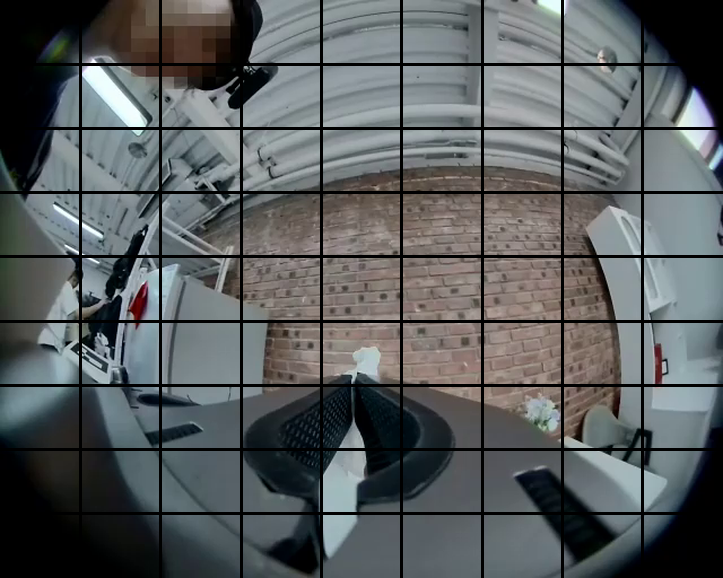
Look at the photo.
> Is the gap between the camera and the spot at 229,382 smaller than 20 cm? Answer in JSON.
{"answer": false}
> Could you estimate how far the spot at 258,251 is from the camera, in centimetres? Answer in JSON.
{"answer_cm": 114.1}
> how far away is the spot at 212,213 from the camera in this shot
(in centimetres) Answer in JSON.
{"answer_cm": 130.8}
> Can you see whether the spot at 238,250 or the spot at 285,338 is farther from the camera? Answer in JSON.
{"answer": "spot at 238,250"}
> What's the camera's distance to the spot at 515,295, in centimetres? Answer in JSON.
{"answer_cm": 67.9}
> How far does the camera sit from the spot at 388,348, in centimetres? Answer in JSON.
{"answer_cm": 75.1}
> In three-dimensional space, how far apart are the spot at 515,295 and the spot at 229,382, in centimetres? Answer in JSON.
{"answer_cm": 138.1}
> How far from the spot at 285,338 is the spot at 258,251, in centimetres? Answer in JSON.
{"answer_cm": 70.1}
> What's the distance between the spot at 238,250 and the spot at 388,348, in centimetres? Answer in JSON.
{"answer_cm": 134.9}
